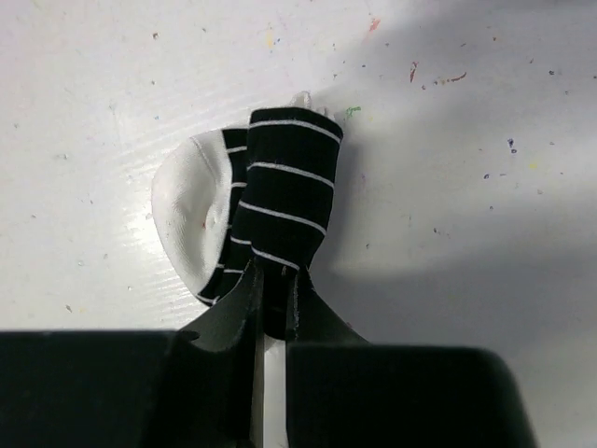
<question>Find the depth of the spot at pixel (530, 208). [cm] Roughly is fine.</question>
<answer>15</answer>
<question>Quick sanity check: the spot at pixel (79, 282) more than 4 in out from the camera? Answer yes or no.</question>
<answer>yes</answer>
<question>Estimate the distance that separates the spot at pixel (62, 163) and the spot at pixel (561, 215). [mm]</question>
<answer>234</answer>
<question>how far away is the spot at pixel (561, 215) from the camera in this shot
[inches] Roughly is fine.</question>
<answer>6</answer>
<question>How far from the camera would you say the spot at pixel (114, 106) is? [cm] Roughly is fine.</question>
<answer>18</answer>
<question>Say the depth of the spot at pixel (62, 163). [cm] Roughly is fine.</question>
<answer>19</answer>
